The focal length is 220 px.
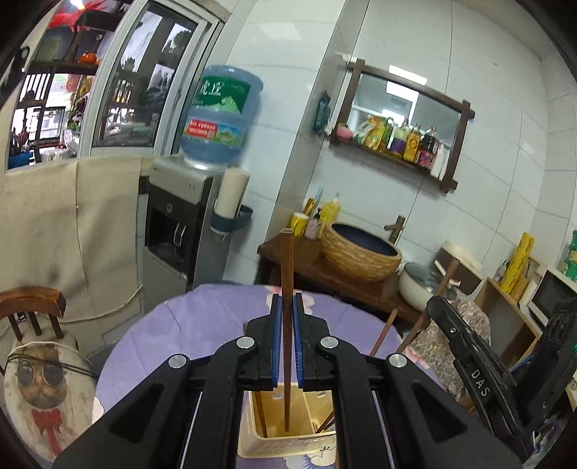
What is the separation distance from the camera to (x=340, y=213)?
1.227 m

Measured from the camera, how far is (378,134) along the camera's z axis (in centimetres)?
96.7

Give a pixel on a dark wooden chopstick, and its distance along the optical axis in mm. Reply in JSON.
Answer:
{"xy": [287, 274], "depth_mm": 110}

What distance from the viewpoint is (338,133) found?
40.75 inches

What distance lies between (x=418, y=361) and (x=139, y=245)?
1.191 metres

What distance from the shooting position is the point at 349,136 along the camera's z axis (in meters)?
1.023

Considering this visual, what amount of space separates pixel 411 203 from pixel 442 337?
28.34 inches

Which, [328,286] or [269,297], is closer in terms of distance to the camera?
[269,297]

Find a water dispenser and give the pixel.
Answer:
(180, 223)

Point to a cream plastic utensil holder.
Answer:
(252, 442)

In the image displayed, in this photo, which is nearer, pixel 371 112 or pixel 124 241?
pixel 124 241

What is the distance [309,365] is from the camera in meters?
0.069

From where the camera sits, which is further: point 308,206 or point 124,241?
point 308,206

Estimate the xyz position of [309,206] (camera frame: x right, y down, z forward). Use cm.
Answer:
(11.9, -20.3, 121.9)

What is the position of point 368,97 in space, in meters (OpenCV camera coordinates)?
(0.456, -0.821, 0.997)

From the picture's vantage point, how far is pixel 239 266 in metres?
1.070

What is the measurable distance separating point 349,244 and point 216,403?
0.820m

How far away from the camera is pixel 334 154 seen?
45.68 inches

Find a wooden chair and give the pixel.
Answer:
[32,306]

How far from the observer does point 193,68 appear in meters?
0.697

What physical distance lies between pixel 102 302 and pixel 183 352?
2.496 feet
